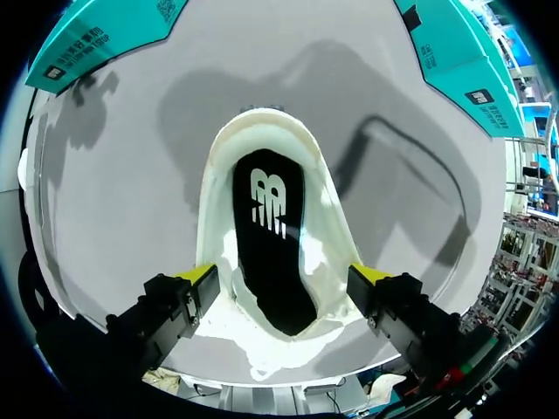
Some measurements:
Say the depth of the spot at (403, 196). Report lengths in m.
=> 0.21 m.
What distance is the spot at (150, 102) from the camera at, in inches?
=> 6 in.
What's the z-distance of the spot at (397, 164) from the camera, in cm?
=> 20 cm.
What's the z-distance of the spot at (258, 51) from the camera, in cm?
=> 16 cm.
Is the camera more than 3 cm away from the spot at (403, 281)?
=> Yes.
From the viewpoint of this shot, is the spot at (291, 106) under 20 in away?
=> Yes.
